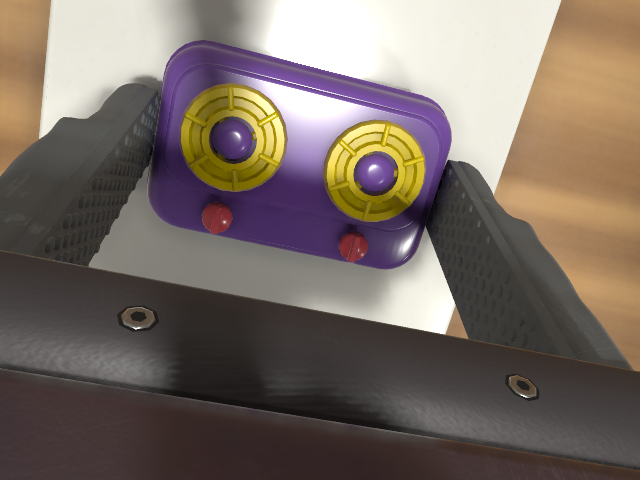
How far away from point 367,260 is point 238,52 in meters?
0.077

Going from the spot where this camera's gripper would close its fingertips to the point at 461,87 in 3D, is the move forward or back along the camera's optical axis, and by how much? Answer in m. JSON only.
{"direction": "forward", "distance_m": 0.022}

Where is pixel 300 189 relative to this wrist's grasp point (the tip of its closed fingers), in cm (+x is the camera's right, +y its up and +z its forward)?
(0.0, -1.1, -0.9)

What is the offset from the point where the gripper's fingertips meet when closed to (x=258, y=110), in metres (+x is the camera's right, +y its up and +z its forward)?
(-0.011, 0.011, -0.020)

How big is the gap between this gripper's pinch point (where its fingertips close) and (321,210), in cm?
1.9

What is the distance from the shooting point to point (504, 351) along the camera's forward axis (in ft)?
0.267

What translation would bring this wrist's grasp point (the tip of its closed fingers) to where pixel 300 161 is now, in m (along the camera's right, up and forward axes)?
(0.000, -0.002, -0.012)

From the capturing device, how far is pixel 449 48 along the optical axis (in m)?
0.200

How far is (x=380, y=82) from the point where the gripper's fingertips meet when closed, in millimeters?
45

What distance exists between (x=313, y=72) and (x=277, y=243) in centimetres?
5.4

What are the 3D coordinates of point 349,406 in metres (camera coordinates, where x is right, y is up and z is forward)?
(0.003, -0.019, 0.064)

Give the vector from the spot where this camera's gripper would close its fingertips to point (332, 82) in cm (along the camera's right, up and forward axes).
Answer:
(1.0, 2.1, -1.5)

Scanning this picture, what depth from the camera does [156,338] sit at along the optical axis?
0.215 ft

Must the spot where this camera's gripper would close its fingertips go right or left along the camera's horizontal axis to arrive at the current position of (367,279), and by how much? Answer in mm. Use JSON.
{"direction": "right", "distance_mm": 26}

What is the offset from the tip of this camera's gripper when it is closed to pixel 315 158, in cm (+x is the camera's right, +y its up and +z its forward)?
(0.5, -0.1, -1.2)

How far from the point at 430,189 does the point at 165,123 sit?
83 mm

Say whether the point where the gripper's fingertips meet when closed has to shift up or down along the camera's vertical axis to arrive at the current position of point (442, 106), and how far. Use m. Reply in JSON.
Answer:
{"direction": "up", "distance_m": 0.023}

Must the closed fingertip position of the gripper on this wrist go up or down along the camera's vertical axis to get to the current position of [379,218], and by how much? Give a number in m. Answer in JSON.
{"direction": "down", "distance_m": 0.020}

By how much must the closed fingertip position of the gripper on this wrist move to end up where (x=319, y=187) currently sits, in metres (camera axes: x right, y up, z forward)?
(0.006, -0.010, -0.009)

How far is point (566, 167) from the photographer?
0.237 meters
